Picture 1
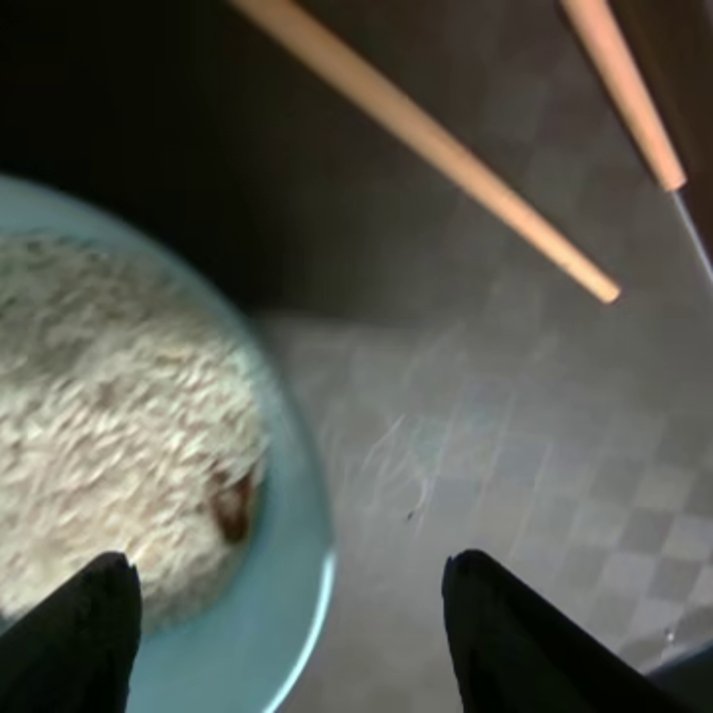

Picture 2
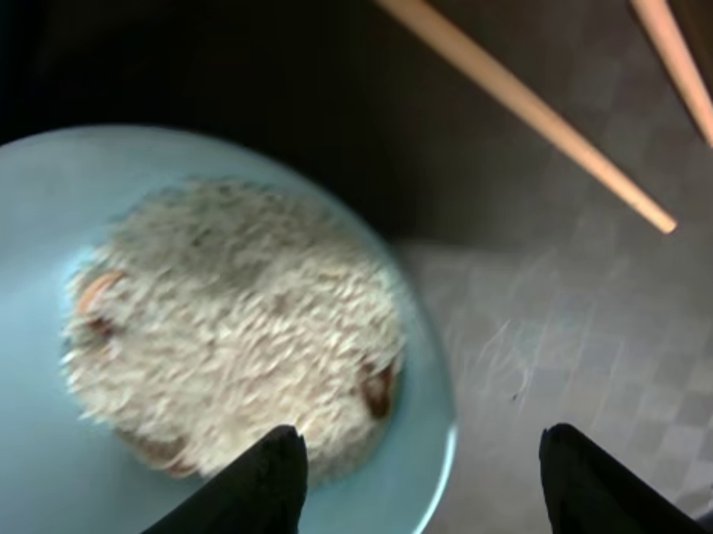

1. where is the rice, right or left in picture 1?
Left.
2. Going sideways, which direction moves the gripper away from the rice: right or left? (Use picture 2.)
Right.
